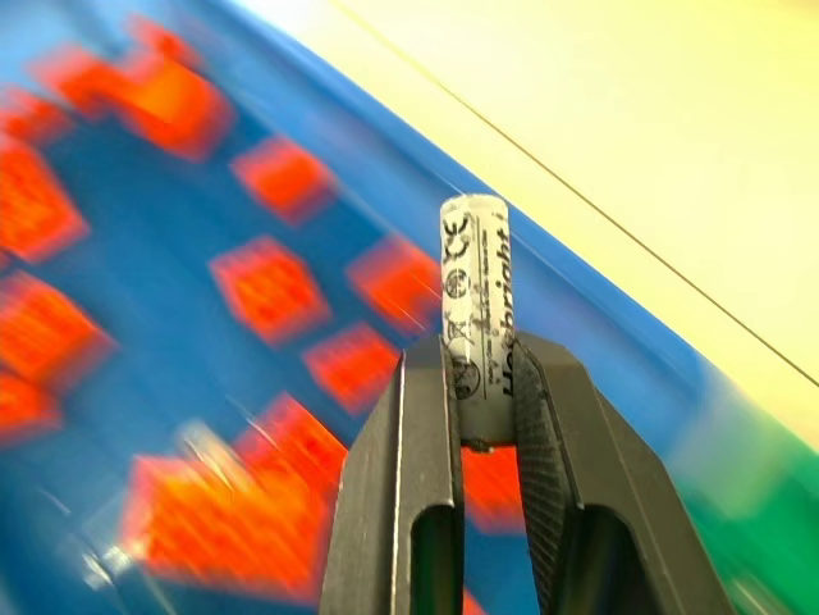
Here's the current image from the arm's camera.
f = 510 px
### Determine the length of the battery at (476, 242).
4.8 cm

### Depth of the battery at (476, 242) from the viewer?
9.7 cm

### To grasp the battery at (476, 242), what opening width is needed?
1.3 cm

